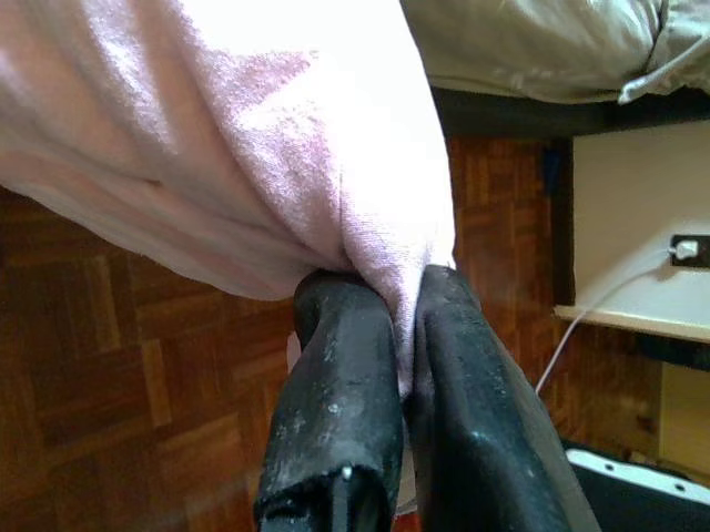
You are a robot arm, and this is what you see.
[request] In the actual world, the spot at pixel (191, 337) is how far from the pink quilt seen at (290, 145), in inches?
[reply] 28.5 in.
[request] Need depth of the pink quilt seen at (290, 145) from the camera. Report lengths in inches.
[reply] 2.8 in.
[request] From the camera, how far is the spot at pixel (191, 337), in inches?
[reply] 28.9 in.
